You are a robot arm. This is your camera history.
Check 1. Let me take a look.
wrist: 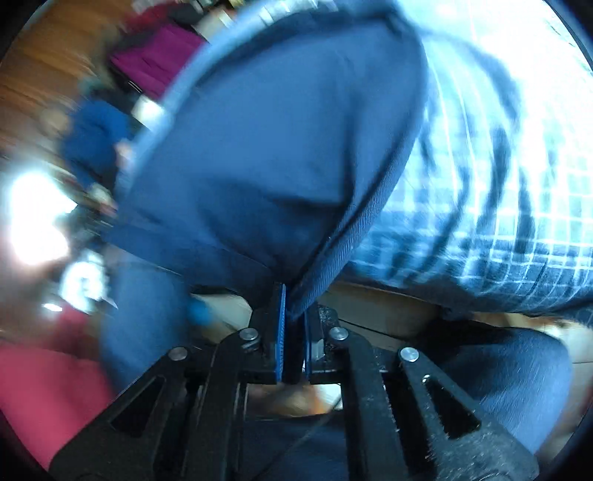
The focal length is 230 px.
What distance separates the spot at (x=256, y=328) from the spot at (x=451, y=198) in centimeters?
around 12.8 cm

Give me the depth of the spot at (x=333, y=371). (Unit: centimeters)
around 6.7 cm

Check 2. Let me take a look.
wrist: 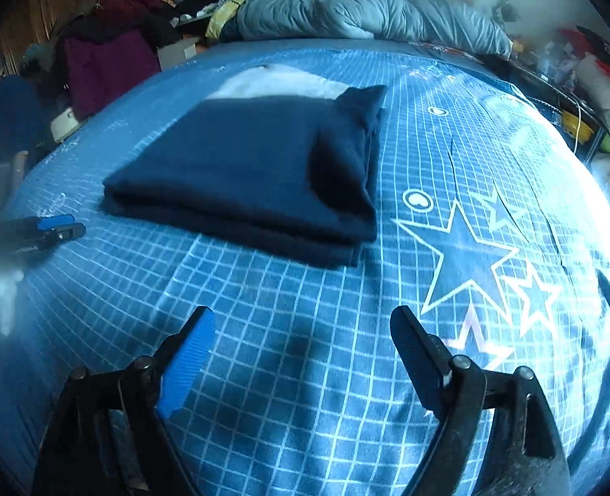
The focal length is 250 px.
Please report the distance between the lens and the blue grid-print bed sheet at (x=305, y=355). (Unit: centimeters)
around 14.1 cm

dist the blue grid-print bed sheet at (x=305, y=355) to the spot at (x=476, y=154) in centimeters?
around 32.4 cm

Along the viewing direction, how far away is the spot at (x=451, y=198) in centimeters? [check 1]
around 11.2 cm

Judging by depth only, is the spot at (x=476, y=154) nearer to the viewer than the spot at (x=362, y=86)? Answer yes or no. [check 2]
yes

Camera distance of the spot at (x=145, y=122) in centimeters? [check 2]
around 39.4 cm

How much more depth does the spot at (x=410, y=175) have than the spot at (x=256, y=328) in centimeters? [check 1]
around 4.0 cm

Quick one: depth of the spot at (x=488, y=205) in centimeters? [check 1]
around 9.6 cm

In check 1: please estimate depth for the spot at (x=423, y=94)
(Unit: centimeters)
around 10.8 cm

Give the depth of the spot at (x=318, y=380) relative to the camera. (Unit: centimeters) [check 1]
around 6.8 cm

